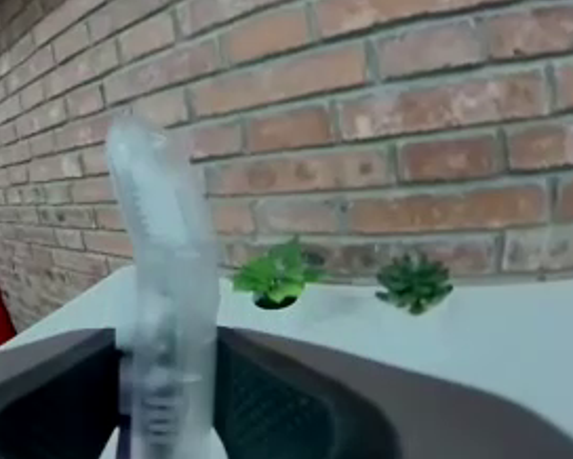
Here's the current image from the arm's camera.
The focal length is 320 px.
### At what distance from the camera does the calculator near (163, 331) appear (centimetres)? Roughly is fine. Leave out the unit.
9

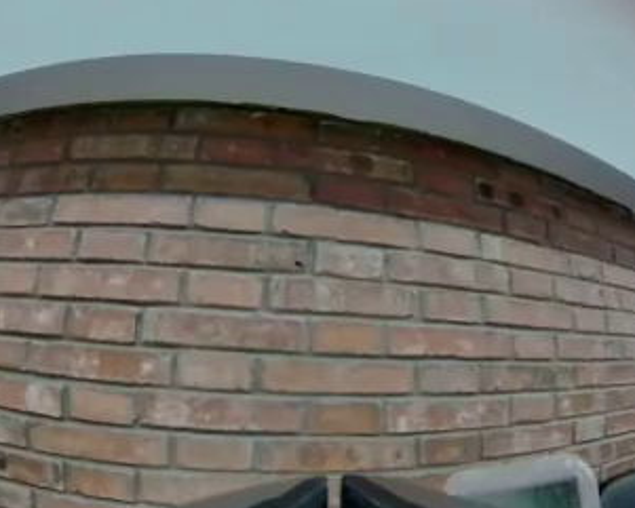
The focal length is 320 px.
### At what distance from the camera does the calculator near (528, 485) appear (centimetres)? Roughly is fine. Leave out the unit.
12

